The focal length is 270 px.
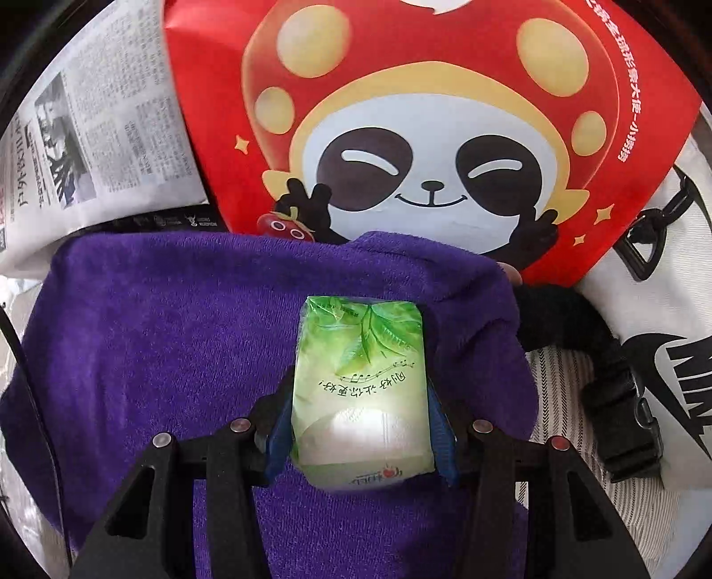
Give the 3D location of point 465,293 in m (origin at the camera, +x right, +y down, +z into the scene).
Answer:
(0.047, -0.004, 0.119)

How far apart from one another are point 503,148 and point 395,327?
0.085 metres

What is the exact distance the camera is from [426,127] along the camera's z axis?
3.16 inches

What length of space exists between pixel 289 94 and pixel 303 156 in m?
0.028

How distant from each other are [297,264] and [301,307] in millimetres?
23

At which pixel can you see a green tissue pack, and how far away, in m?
[361,392], 0.102 m

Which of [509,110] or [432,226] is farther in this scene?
[432,226]

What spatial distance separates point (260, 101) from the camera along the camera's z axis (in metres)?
0.078

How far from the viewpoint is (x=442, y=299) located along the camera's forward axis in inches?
4.85

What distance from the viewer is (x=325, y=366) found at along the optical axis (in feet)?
0.352

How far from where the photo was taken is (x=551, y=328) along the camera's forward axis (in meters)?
0.144

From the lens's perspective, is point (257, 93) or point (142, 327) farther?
point (142, 327)

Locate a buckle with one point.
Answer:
(632, 428)

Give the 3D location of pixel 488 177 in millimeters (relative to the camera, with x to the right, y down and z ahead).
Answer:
(50, -50, 92)

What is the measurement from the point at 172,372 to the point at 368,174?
0.467 ft

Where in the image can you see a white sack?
(659, 312)

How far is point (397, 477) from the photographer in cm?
8.7

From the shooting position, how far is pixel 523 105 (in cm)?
6.3

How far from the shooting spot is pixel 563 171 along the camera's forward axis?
80mm

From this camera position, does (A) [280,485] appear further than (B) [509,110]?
Yes
